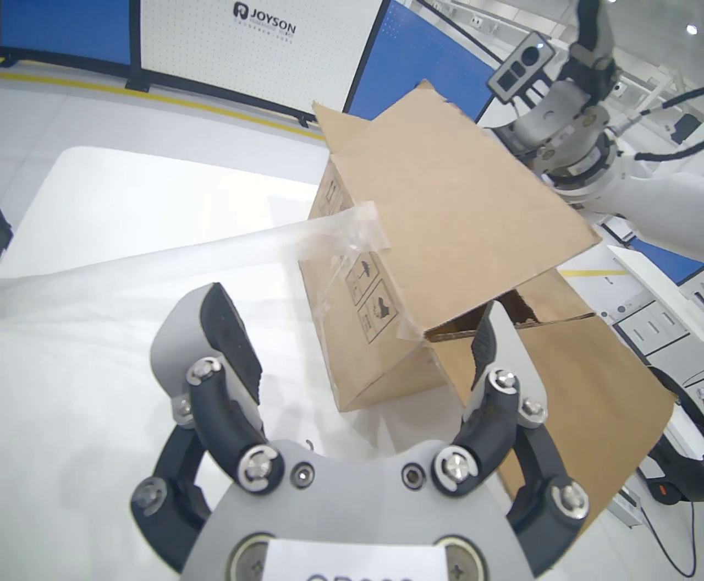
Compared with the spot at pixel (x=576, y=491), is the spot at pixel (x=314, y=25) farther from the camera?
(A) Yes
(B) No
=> (A) Yes
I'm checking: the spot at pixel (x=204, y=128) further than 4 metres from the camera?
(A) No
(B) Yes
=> (A) No
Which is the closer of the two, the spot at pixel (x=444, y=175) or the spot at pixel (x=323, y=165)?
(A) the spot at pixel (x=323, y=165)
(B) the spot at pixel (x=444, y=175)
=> (B) the spot at pixel (x=444, y=175)
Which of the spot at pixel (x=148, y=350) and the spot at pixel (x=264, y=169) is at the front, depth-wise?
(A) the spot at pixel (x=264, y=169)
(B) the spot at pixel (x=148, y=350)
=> (B) the spot at pixel (x=148, y=350)
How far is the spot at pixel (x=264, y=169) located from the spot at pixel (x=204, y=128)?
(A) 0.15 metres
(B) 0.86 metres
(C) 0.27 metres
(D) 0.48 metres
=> (D) 0.48 metres
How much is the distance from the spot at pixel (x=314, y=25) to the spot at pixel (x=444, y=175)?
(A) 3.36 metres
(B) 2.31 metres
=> (B) 2.31 metres
